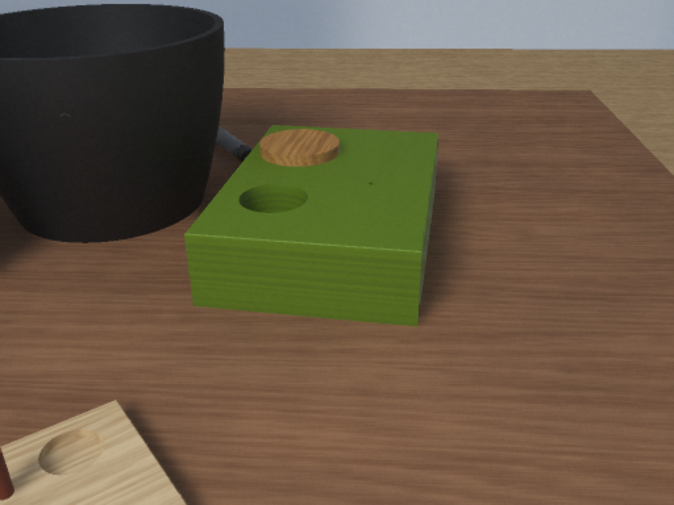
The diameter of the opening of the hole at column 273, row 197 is 36 mm.
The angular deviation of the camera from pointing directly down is 61 degrees.
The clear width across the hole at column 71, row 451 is 22 mm.
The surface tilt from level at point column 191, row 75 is 84 degrees.
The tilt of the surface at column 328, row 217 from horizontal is 0 degrees.
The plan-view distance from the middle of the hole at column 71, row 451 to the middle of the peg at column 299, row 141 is 225 mm.
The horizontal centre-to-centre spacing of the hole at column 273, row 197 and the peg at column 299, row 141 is 68 mm.
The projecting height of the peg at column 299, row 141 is 6 mm.
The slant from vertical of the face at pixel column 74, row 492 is 90 degrees.
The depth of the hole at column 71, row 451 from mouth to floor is 4 mm.
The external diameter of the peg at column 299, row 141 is 47 mm.
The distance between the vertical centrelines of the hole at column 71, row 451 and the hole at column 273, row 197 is 159 mm.
